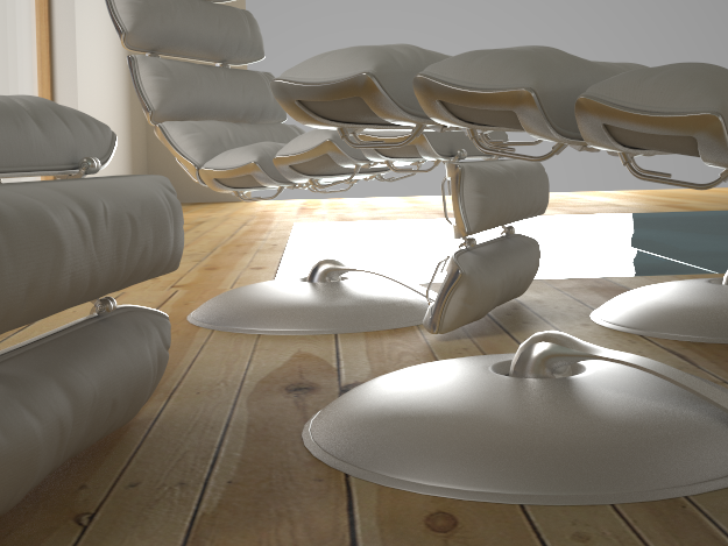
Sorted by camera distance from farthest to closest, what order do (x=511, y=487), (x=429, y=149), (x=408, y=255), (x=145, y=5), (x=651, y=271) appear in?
(x=408, y=255)
(x=651, y=271)
(x=145, y=5)
(x=429, y=149)
(x=511, y=487)

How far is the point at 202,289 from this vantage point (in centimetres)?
254

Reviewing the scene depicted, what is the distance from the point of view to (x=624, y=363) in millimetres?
1133

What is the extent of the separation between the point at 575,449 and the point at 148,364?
0.48 meters

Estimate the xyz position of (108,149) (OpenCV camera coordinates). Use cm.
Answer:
(-31, -15, 126)

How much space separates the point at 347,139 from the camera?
1.11m

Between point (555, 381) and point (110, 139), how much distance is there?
608mm

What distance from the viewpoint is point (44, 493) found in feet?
3.37

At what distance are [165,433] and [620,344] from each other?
31.5 inches

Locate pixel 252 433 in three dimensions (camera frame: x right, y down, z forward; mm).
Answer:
(-129, 184, 1218)

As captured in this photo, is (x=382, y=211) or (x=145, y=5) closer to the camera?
(x=145, y=5)

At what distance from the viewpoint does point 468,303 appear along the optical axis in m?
1.75

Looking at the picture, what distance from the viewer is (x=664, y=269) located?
106 inches

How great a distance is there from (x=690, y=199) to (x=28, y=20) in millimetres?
3828

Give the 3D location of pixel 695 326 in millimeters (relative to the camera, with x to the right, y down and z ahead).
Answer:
(550, 88, 1717)

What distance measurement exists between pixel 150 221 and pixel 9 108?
0.19 m

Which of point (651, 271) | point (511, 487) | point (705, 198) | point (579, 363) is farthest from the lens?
point (705, 198)

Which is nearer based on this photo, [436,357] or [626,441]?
[626,441]

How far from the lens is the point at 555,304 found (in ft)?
7.02

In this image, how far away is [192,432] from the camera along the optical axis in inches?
48.5

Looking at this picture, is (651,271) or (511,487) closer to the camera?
(511,487)

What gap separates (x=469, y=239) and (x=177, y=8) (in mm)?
760

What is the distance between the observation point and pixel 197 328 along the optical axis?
1.96 meters
